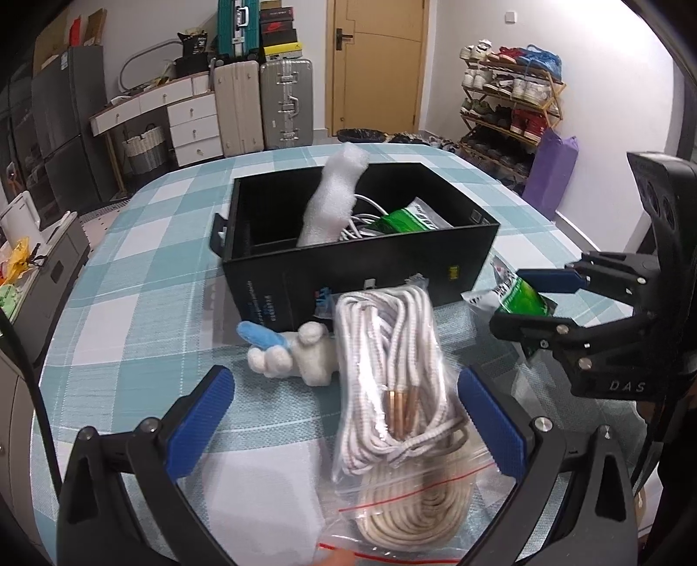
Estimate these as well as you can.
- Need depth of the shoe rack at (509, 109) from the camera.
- 44.1 in
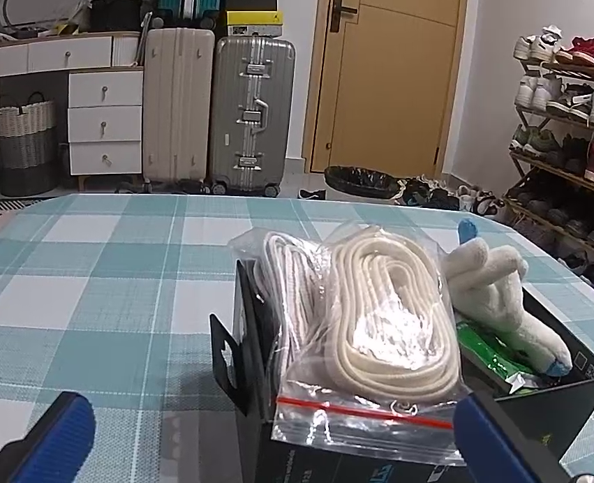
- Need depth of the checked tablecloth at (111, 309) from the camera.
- 11.6 in
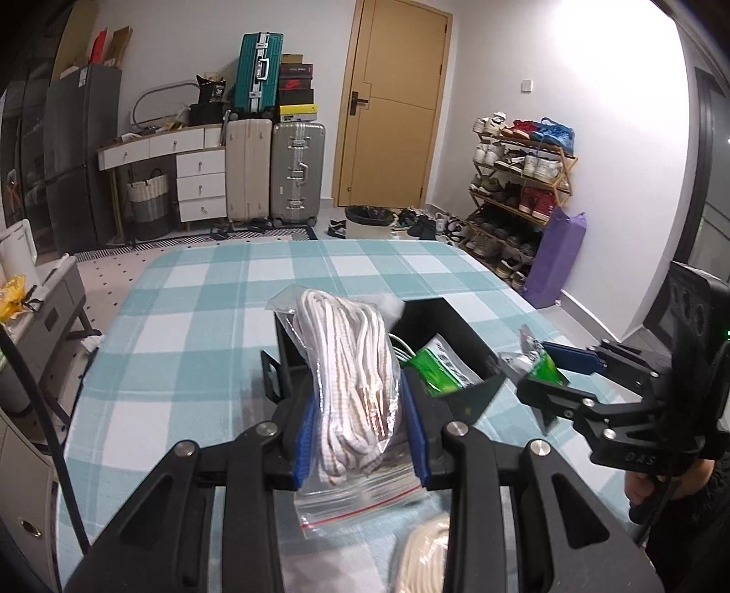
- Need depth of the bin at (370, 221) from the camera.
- 49.5 in
